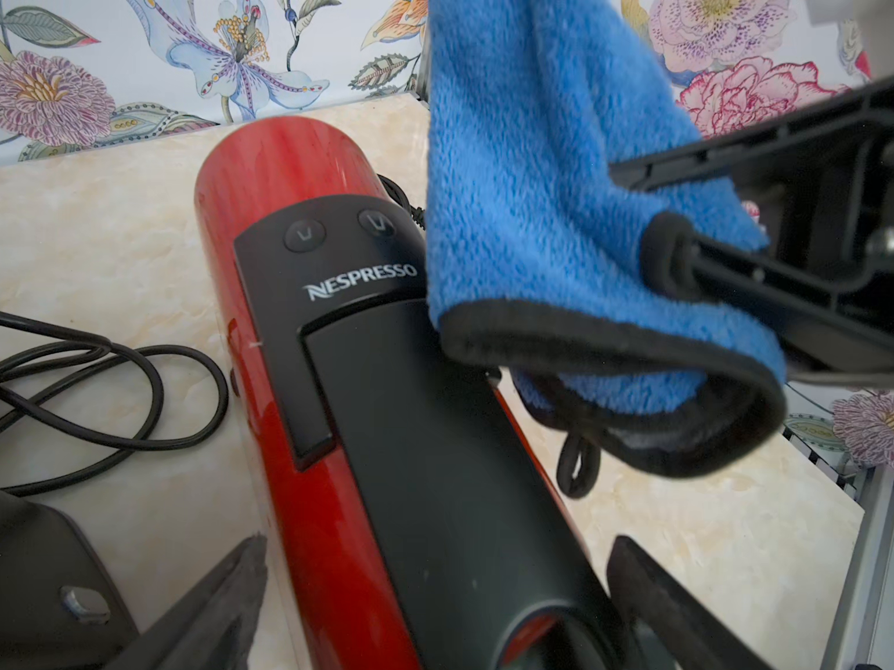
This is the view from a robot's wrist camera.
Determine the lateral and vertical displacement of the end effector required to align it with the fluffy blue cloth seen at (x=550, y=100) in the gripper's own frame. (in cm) It's 3.1 cm right and 9.5 cm up.
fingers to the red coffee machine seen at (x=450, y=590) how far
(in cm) 1.9 cm away.
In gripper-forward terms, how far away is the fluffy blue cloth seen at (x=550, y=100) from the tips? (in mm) Roughly 62 mm.
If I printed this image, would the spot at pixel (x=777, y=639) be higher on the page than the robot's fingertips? No.
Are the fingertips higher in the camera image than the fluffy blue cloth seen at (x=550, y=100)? No.
